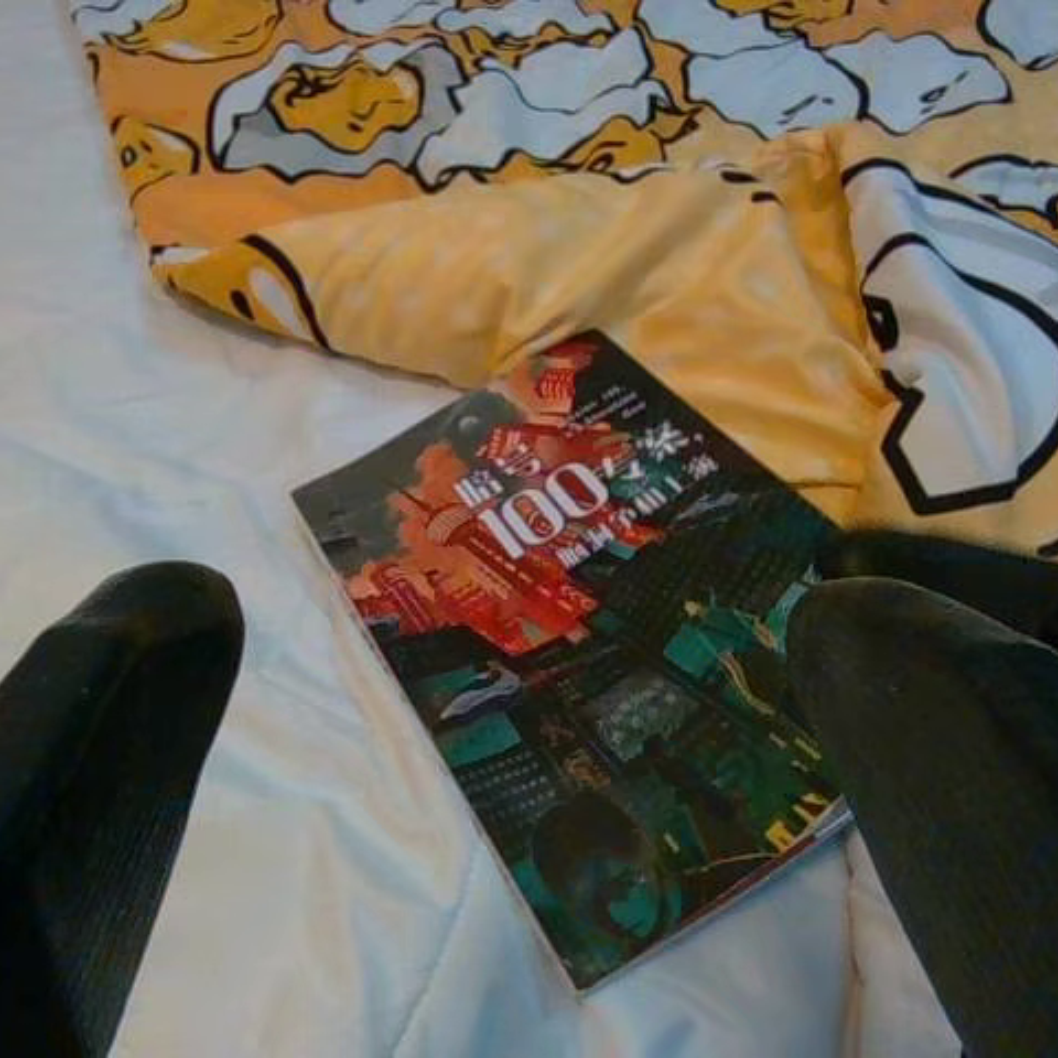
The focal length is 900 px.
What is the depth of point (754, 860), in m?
0.248
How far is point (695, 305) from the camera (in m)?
0.364
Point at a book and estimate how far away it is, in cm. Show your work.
Position in the image: (574, 571)
Edge pixels: (433, 744), (823, 517)
Size in the image = √((823 − 433)² + (744 − 517)²) = 451 px
Real size ≈ 15.2 cm
Distance = focal length × real size / size in the image = 900 × 15.2 / 451 = 30.3 cm
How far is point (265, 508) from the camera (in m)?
0.358
